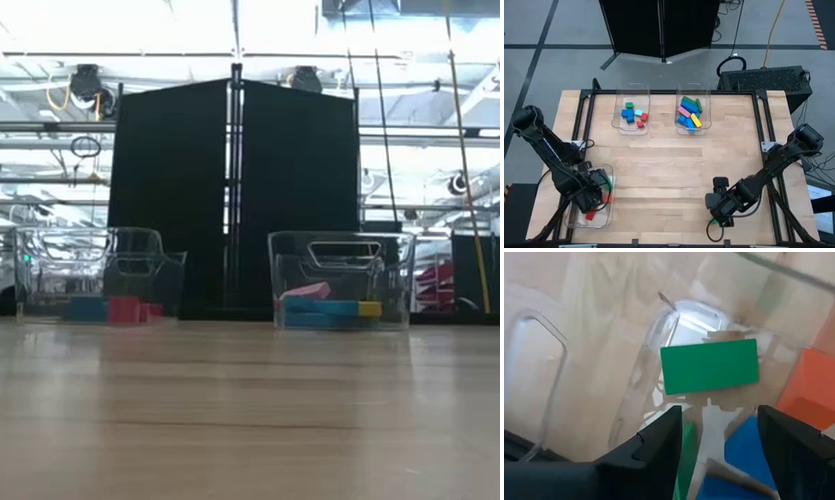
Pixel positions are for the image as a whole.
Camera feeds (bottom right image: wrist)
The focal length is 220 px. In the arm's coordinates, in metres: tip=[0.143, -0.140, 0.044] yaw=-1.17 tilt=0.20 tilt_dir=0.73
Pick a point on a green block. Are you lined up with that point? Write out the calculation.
Green block: pixel (709, 365)
Going straight down, the gripper lands at: (715, 390)
Error right in the picture: about -0.005 m
Error up in the picture: about 0.022 m
Picture right, in the arm's axes = (cos(yaw), sin(yaw)) = (cos(-1.17), sin(-1.17)) = (0.390, -0.921)
Picture up, in the arm's axes = (-sin(yaw), cos(yaw)) = (0.921, 0.390)
Move = error right * picture right + error up * picture up = -0.005 * (0.390, -0.921) + 0.022 * (0.921, 0.390) = (0.018, 0.013) m
New position = tip + move = (0.143, -0.140) + (0.018, 0.013) = (0.161, -0.127) m
Distance to move = sqrt(0.018^2 + 0.013^2) = 0.022 m
Lined up (within 0.02 m)? 0.022 >= 0.02, so no
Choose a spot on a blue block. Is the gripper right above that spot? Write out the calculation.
Blue block: pixel (751, 452)
Going straight down, the gripper lands at: (715, 390)
Error right in the picture: about 0.025 m
Error up in the picture: about -0.041 m
Picture right, in the arm's axes = (cos(yaw), sin(yaw)) = (cos(-1.17), sin(-1.17)) = (0.390, -0.921)
Picture up, in the arm's axes = (-sin(yaw), cos(yaw)) = (0.921, 0.390)
Move = error right * picture right + error up * picture up = 0.025 * (0.390, -0.921) + (-0.041) * (0.921, 0.390) = (-0.028, -0.039) m
New position = tip + move = (0.143, -0.140) + (-0.028, -0.039) = (0.115, -0.179) m
Distance to move = sqrt((-0.028)^2 + (-0.039)^2) = 0.048 m
Lined up (within 0.02 m)? 0.048 >= 0.02, so no
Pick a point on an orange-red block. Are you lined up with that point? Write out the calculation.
Orange-red block: pixel (813, 388)
Going straight down, the gripper lands at: (715, 390)
Error right in the picture: about 0.057 m
Error up in the picture: about 0.009 m
Picture right, in the arm's axes = (cos(yaw), sin(yaw)) = (cos(-1.17), sin(-1.17)) = (0.390, -0.921)
Picture up, in the arm's axes = (-sin(yaw), cos(yaw)) = (0.921, 0.390)
Move = error right * picture right + error up * picture up = 0.057 * (0.390, -0.921) + 0.009 * (0.921, 0.390) = (0.031, -0.049) m
New position = tip + move = (0.143, -0.140) + (0.031, -0.049) = (0.174, -0.189) m
Distance to move = sqrt(0.031^2 + (-0.049)^2) = 0.058 m
Lined up (within 0.02 m)? 0.058 >= 0.02, so no
